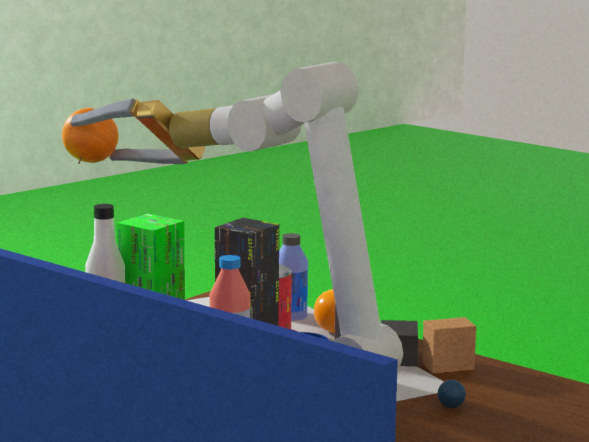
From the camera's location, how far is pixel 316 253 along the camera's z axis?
5297mm

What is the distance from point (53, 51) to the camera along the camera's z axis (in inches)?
240.32

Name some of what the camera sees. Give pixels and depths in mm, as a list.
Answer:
- ball [451, 393]: 2080 mm

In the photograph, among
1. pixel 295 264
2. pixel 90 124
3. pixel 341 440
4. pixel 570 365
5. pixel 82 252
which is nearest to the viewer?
pixel 341 440

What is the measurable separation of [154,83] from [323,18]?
1.026 m

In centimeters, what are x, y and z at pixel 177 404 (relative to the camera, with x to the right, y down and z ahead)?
(-12.3, 19.4, 158.0)

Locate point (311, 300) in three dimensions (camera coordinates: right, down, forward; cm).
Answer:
(5.5, 25.4, 476.2)

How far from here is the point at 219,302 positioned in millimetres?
2153

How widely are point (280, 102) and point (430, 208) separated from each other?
4.163 m

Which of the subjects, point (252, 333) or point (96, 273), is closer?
point (252, 333)

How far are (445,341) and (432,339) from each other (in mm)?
20

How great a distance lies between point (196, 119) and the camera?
75.29 inches

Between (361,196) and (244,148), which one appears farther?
(361,196)

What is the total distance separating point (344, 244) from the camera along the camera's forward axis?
1.777 metres

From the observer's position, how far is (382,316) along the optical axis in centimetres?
462.0

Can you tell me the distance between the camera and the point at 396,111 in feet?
24.833

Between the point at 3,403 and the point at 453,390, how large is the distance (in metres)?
0.644

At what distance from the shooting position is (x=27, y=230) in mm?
5551
